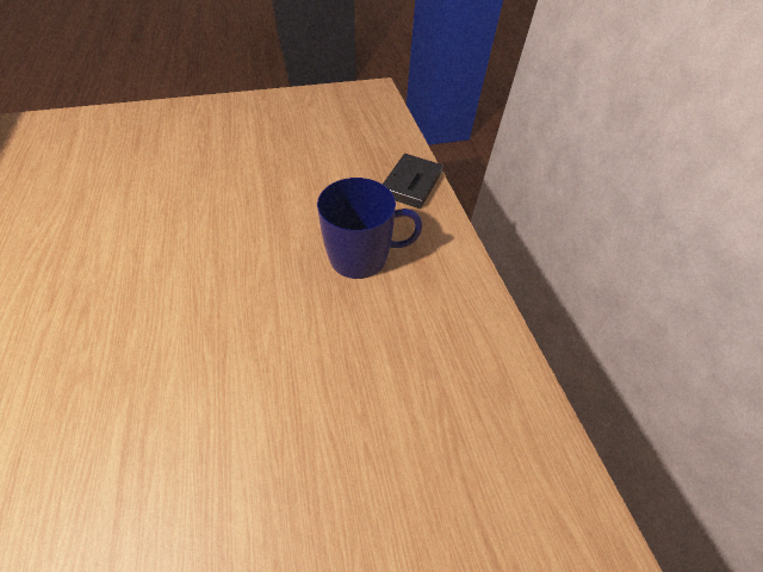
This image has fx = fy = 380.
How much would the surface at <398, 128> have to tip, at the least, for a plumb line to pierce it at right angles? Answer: 0°.
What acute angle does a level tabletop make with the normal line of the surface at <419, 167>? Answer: 89°.
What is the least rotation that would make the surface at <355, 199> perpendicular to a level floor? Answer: 2°.
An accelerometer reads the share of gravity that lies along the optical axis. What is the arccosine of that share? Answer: 36°.
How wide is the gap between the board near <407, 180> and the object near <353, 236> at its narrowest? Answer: 9.1 cm.
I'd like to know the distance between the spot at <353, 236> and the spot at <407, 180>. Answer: 23.3 cm.
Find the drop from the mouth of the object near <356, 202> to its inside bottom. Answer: 9.9 cm.
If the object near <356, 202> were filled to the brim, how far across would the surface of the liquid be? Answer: 9.7 cm.
